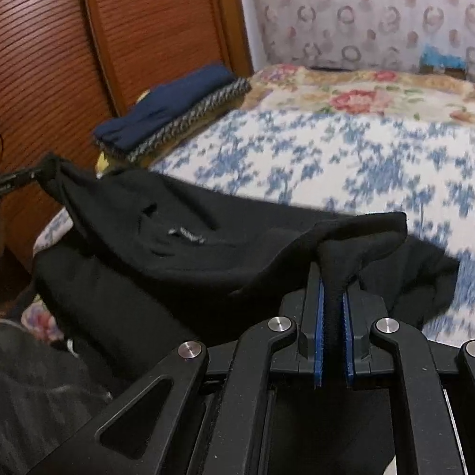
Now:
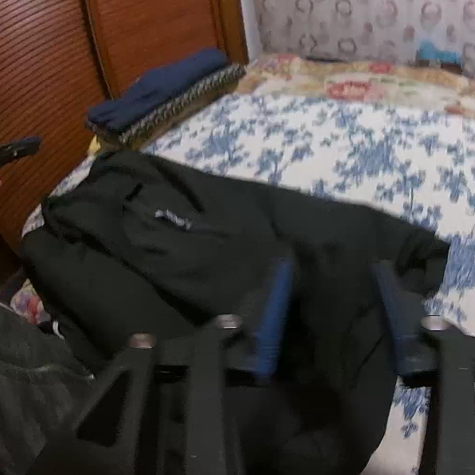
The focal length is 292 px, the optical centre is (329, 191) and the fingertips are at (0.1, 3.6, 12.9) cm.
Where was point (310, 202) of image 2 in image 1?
[322, 223]
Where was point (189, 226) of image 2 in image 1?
[203, 241]
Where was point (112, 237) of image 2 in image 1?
[127, 252]
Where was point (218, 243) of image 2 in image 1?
[232, 263]
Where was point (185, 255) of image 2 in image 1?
[199, 270]
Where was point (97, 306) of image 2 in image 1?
[113, 322]
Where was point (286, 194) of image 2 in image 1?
[298, 213]
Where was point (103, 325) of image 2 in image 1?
[117, 342]
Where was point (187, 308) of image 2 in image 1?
[199, 326]
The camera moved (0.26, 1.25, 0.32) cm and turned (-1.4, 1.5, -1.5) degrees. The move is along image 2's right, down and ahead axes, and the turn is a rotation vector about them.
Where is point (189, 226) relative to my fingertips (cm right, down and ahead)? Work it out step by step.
Match in image 1: (203, 241)
Lens distortion: too large to triangulate
Depth ≈ 26.2 cm
Right of the camera ≈ -13.8 cm
Down from the camera ≈ 3.4 cm
From the fingertips = (right, down, depth) - fingertips = (-13.8, 3.4, 26.2) - (0.1, 3.6, 12.9) = (-13.9, -0.2, 13.3) cm
Would the fingertips close on that exact spot? no
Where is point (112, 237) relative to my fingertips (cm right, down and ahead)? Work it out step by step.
Match in image 1: (127, 252)
Lens distortion: too large to triangulate
Depth ≈ 24.3 cm
Right of the camera ≈ -23.0 cm
Down from the camera ≈ 4.9 cm
From the fingertips = (right, down, depth) - fingertips = (-23.0, 4.9, 24.3) - (0.1, 3.6, 12.9) = (-23.1, 1.3, 11.4) cm
Would the fingertips close on that exact spot? no
